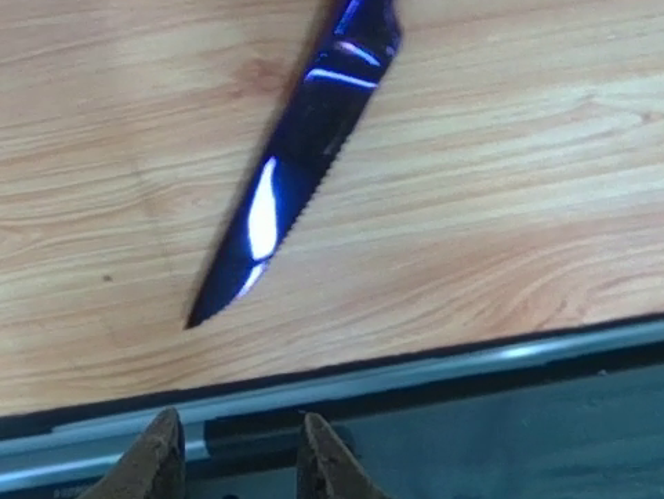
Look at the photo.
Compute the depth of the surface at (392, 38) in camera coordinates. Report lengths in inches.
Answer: ~8.7 inches.
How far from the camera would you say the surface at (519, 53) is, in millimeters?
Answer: ~230 millimeters.
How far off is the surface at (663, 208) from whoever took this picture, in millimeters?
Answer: ~271 millimeters.
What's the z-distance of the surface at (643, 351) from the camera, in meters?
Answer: ~0.324 meters.
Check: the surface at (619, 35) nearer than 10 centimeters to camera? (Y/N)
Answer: N.
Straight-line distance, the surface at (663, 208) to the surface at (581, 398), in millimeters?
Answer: ~89 millimeters.
